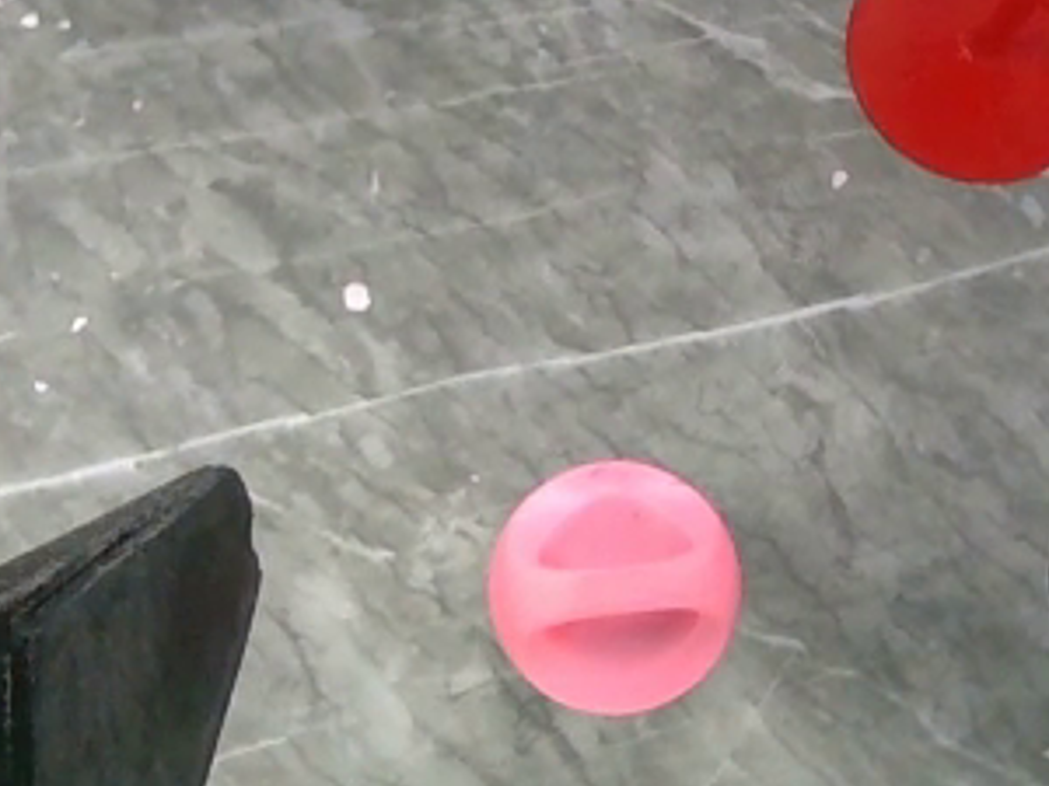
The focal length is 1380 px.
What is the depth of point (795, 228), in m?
0.37
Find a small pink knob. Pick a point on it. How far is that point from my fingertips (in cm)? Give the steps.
Where the fingertips would meet: at (676, 491), depth ≈ 14.9 cm
Small pink knob: at (613, 592), depth ≈ 21.7 cm
Ahead = object depth − fingertip depth = 21.7 − 14.9 = 6.8 cm
Right of the fingertips ≈ -1.1 cm
Down from the fingertips ≈ 2.4 cm
Straight-line distance = √(ahead² + right² + down²) = √(6.8² + (-1.1)² + 2.4²) = 7.3 cm
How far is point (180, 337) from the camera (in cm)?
34.4
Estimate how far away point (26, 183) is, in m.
0.35
